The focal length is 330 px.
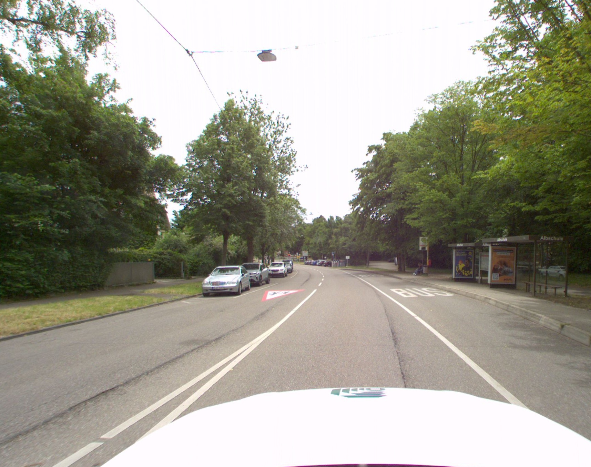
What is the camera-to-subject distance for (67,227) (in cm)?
1575

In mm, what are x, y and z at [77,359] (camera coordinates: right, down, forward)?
(-3543, 2103, 6170)

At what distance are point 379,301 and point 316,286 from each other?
806 centimetres

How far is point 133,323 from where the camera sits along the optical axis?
377 inches

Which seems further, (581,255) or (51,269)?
(581,255)

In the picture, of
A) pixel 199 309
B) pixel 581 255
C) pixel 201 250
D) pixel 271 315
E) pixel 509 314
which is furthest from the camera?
pixel 201 250

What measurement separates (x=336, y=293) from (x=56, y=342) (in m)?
10.3

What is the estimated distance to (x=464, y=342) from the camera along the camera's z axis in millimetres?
5517

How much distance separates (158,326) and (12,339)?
2716 mm

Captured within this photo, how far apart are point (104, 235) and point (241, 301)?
7.93m

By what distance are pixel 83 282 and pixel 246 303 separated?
876 centimetres

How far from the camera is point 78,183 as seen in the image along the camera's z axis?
1494 cm

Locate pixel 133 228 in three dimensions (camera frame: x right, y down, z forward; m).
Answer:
(-7.64, -0.16, 18.12)

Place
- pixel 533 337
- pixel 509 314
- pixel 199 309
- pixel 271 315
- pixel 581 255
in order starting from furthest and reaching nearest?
pixel 581 255 → pixel 199 309 → pixel 271 315 → pixel 509 314 → pixel 533 337

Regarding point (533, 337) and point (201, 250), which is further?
point (201, 250)

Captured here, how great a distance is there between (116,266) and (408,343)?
1708 cm

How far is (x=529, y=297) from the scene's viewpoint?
1058 centimetres

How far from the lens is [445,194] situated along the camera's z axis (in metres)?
19.8

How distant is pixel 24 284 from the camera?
1414 centimetres

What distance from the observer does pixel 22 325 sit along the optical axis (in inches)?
353

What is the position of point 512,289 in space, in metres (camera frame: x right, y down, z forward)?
(10.50, 2.61, 14.42)

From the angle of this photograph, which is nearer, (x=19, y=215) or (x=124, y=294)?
(x=19, y=215)

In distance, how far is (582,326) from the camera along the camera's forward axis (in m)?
5.60
